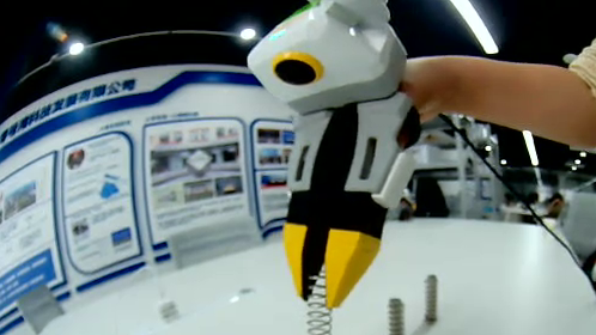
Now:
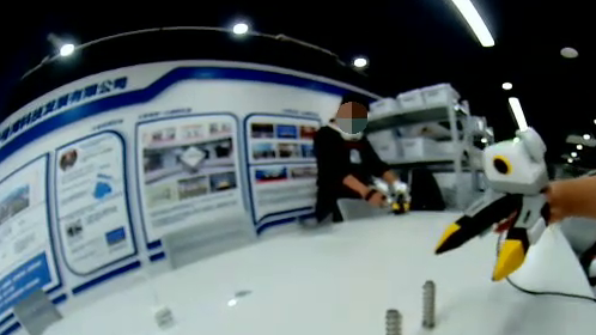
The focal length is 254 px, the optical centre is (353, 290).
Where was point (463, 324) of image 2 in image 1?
[465, 320]
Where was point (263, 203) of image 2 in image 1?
[269, 209]
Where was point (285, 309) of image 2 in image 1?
[289, 305]
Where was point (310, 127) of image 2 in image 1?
hidden
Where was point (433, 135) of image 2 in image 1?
[438, 143]
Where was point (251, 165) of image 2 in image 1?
[258, 170]
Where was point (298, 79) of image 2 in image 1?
hidden
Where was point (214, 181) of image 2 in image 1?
[220, 185]
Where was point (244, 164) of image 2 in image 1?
[251, 169]
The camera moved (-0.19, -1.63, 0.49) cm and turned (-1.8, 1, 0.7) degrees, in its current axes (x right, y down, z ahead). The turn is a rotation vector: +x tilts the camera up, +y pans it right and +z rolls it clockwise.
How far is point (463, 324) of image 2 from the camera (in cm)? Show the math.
Same point in image 1: (465, 320)
Lens distortion: too large to triangulate
Estimated depth ≈ 29.6 cm
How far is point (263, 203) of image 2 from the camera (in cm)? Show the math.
Same point in image 1: (269, 209)
Lens distortion: too large to triangulate
Estimated depth ≈ 219.9 cm
